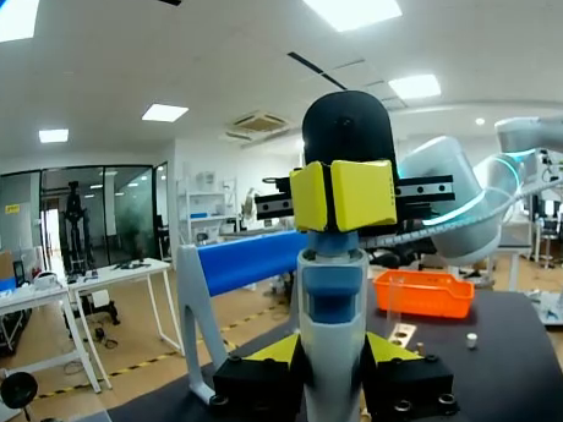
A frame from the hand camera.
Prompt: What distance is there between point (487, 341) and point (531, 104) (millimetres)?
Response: 4010 millimetres

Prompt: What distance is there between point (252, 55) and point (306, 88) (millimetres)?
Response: 1054 millimetres

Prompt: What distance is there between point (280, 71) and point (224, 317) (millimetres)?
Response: 2745 millimetres

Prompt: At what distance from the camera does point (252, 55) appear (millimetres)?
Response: 2314 millimetres

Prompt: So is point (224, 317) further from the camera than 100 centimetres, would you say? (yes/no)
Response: yes

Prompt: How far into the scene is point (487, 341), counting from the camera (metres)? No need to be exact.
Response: 0.38 metres

